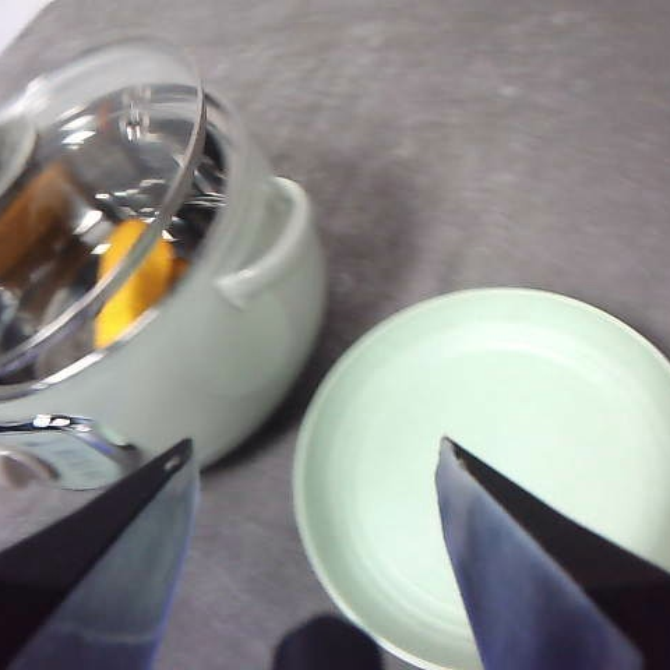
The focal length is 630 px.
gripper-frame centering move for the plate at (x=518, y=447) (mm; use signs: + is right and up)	(+104, -101)
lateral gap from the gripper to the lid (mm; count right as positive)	-182
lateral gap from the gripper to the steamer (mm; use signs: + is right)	-36
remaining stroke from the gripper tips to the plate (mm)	168
